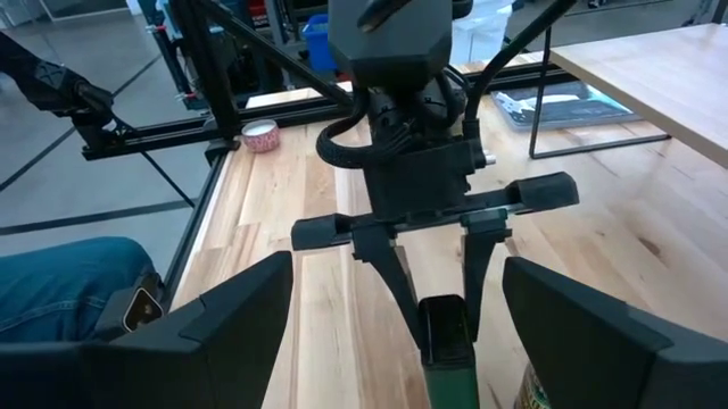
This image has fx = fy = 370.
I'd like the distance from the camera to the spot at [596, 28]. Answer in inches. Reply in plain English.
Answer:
Relative to the camera, the spot at [596, 28] sits at a depth of 122.7 inches.
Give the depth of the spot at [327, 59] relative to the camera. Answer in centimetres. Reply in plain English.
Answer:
The distance between the lens and the spot at [327, 59] is 202.4 centimetres.
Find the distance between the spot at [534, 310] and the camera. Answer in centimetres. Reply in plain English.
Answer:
The spot at [534, 310] sits 9.1 centimetres from the camera.
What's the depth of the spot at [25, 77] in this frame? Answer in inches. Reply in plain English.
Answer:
The range from the camera to the spot at [25, 77] is 23.5 inches.
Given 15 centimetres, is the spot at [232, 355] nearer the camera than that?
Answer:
Yes.
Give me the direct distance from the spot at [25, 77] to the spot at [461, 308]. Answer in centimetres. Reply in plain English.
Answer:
The vector from the spot at [25, 77] to the spot at [461, 308] has a length of 76.4 centimetres.
